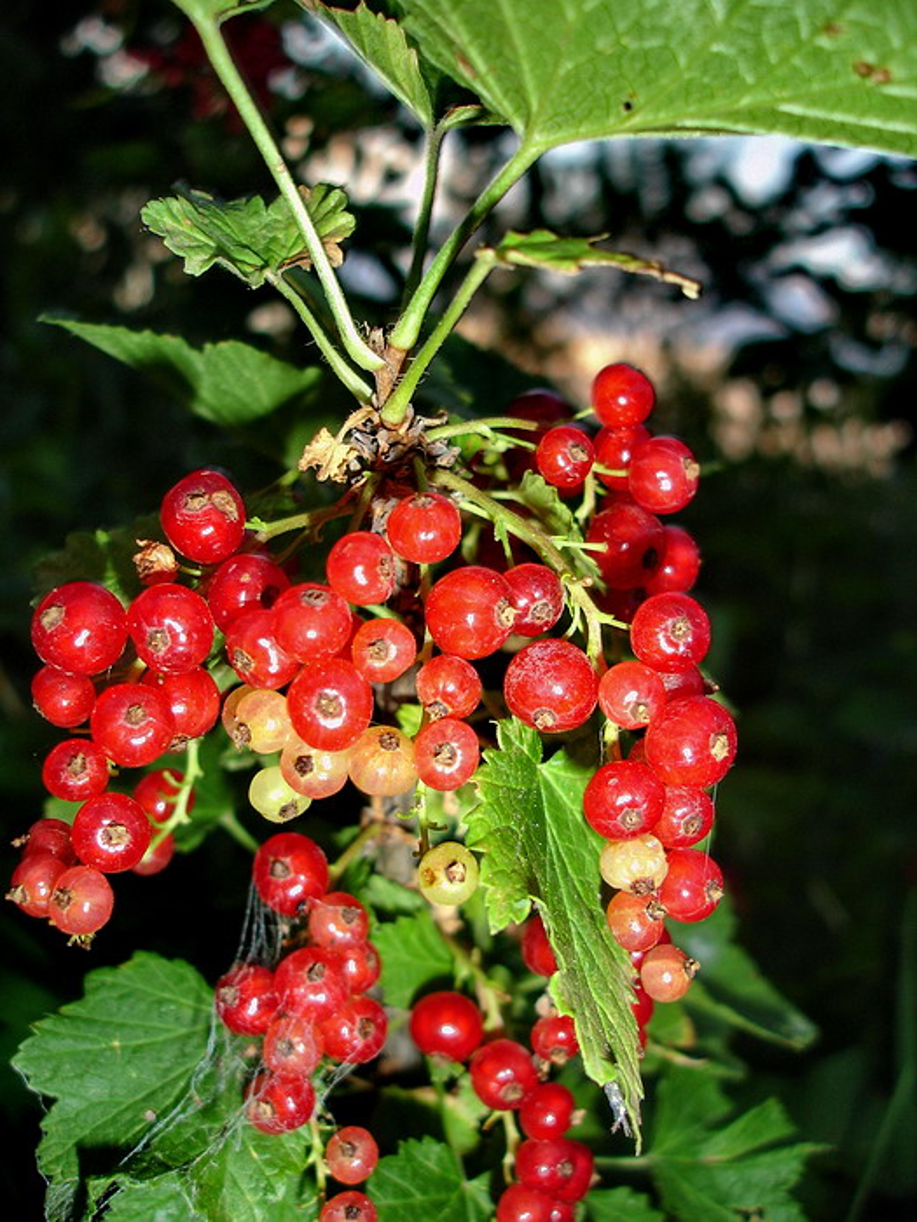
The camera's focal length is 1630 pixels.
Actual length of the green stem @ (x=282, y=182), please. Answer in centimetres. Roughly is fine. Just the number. 4
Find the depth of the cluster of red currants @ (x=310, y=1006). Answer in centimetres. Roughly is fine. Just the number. 17
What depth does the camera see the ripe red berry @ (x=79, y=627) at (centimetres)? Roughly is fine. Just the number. 16
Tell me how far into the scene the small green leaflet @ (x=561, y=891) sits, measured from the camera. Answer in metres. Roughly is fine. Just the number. 0.16
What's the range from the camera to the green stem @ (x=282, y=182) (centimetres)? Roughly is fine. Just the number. 16
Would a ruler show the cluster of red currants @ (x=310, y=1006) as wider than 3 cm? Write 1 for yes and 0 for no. 0
